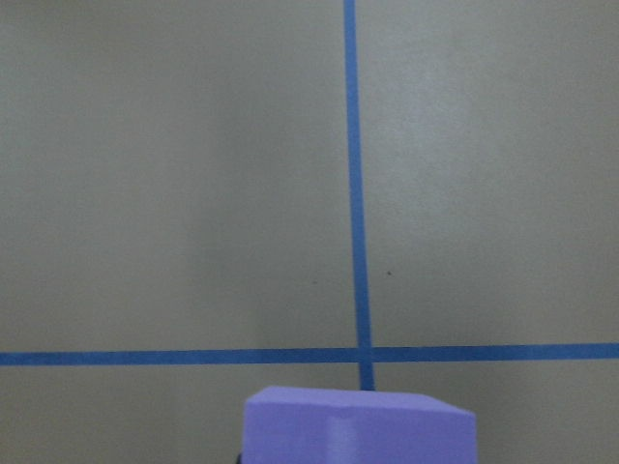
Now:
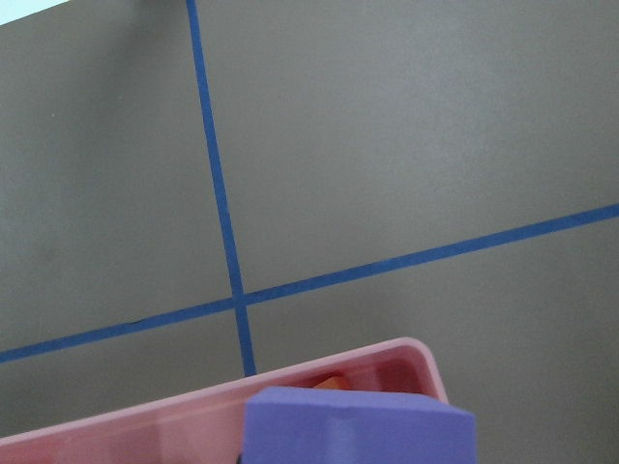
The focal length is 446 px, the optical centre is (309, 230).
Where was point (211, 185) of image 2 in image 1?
out of view
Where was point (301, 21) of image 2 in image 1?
[48, 66]
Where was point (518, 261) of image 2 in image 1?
[131, 382]
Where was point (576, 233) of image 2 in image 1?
[195, 366]
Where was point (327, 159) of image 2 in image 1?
[9, 222]
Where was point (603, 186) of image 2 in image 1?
[239, 321]
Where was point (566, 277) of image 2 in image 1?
[165, 412]
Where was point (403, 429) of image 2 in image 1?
moved
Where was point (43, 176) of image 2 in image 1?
out of view
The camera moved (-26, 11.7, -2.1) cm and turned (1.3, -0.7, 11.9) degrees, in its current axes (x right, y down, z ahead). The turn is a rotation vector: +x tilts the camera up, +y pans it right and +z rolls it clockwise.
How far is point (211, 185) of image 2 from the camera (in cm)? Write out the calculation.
In image 1: out of view, so can't triangulate
Depth ≈ 41.7 cm
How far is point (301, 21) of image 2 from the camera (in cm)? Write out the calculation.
In image 1: (48, 66)
Lens distortion: small
Corrected for the turn = (48, 66) rotated by (-1.3, 0.7, -11.9) degrees = (30, 134)
Parallax in x = 30 - 301 = -271 px
Pixels from centre = 30 - 309 = -279 px
Depth = (focal length × move right - pixels from centre × move ahead) / parallax = (446 × (-26) - (-279) × (-2.1)) / (-271) = (-11596 - 585.9) / (-271) = -12181.9 / (-271) = 45.0 cm
